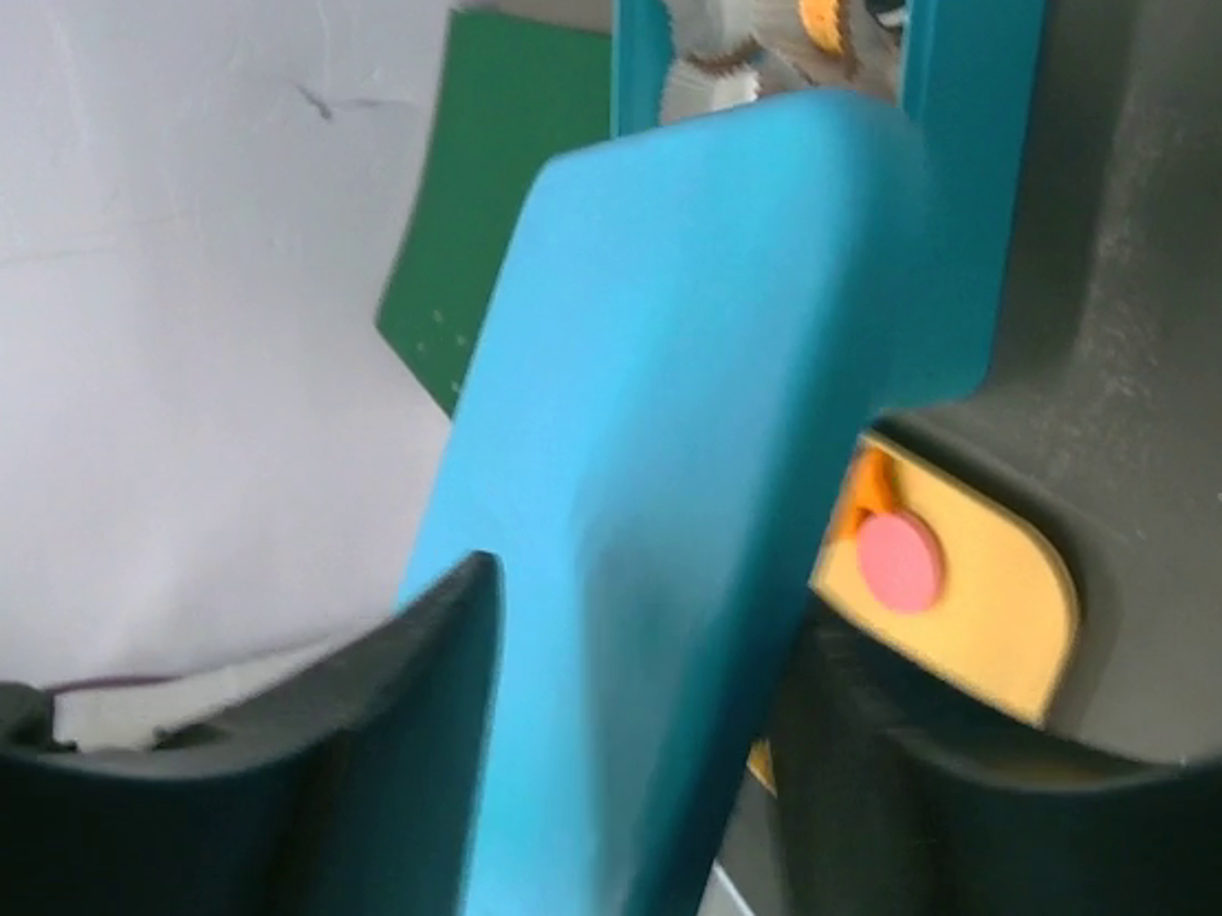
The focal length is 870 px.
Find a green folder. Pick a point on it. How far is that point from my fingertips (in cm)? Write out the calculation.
Where the fingertips would meet: at (623, 567), depth ≈ 14.9 cm
Green folder: at (525, 89), depth ≈ 60.0 cm
Forward = object depth - fingertip depth = 60.0 - 14.9 = 45.1 cm
Right of the fingertips ≈ -8.0 cm
Down from the fingertips ≈ -27.2 cm
Total distance = sqrt(forward^2 + right^2 + down^2) = sqrt(45.1^2 + (-8.0)^2 + (-27.2)^2) = 53.3 cm
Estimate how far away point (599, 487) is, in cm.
14.3
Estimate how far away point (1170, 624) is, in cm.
27.5
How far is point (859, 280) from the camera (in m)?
0.108
